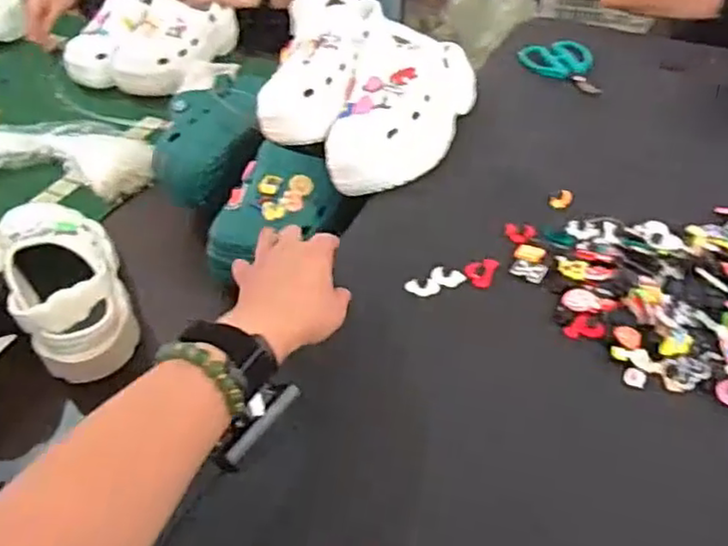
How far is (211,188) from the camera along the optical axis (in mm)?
788

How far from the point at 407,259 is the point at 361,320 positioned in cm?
9.0

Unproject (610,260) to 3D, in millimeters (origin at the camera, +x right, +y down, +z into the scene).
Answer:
(225, -11, 598)

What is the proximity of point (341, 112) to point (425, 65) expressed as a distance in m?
0.11

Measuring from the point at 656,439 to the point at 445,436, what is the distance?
15.4cm

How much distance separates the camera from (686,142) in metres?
0.74

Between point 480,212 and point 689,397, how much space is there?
268 millimetres

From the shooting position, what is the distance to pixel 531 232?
25.56 inches

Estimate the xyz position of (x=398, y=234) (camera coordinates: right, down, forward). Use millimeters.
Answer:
(35, -38, 652)

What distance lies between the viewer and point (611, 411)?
0.50 m

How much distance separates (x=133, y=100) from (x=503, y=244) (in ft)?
2.40

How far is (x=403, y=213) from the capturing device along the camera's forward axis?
68.1 centimetres

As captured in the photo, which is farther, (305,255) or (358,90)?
(358,90)

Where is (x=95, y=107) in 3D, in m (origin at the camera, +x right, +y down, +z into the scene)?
(-0.449, -0.277, 1.093)

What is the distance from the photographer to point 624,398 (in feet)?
1.66

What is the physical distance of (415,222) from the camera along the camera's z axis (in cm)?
66.9

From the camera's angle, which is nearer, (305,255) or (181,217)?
(305,255)

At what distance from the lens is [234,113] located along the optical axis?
2.809 ft

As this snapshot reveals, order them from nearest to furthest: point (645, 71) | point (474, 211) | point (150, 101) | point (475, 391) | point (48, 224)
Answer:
1. point (475, 391)
2. point (474, 211)
3. point (48, 224)
4. point (645, 71)
5. point (150, 101)

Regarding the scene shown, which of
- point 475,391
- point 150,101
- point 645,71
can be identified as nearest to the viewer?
point 475,391

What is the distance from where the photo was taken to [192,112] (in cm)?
82.5

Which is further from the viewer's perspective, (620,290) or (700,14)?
(700,14)

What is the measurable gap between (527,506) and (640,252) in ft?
0.88
